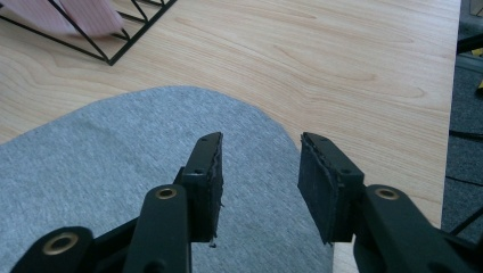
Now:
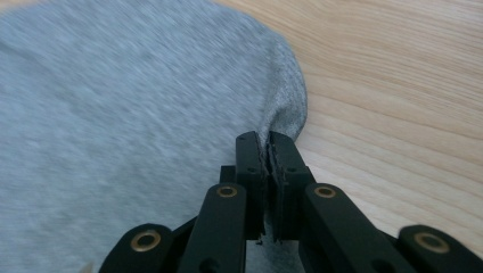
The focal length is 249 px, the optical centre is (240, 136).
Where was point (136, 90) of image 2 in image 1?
[181, 157]
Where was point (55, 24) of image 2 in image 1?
[127, 112]
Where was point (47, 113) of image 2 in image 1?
[119, 172]
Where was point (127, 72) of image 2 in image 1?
[175, 144]
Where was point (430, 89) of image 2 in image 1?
[374, 157]
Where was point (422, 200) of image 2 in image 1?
hidden
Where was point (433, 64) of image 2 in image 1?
[375, 141]
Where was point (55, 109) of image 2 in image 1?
[125, 169]
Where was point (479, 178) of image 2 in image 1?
hidden
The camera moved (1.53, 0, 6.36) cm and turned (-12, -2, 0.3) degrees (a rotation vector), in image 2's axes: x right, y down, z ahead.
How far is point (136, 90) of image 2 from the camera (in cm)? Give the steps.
Same point in image 1: (181, 157)
Lens distortion: small
Without the rotation = (181, 157) rotated by (12, 2, -0.3) degrees = (190, 105)
Shift in x = 190 - 136 = 54 px
Pixels from centre = 190 - 240 = -50 px
Depth = (focal length × move right - pixels from centre × move ahead) / shift = (249 × 1.53 - (-50) × 6.36) / 54 = (380.97 - (-318)) / 54 = 698.97 / 54 = 12.9 cm
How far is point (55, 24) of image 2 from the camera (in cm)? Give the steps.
Same point in image 1: (127, 112)
Lens distortion: small
Without the rotation = (127, 112) rotated by (12, 2, -0.3) degrees = (132, 59)
Shift in x = 132 - 55 = 77 px
Pixels from centre = 132 - 240 = -108 px
Depth = (focal length × move right - pixels from centre × move ahead) / shift = (249 × 1.53 - (-108) × 6.36) / 77 = (380.97 - (-686.88)) / 77 = 1067.85 / 77 = 13.9 cm
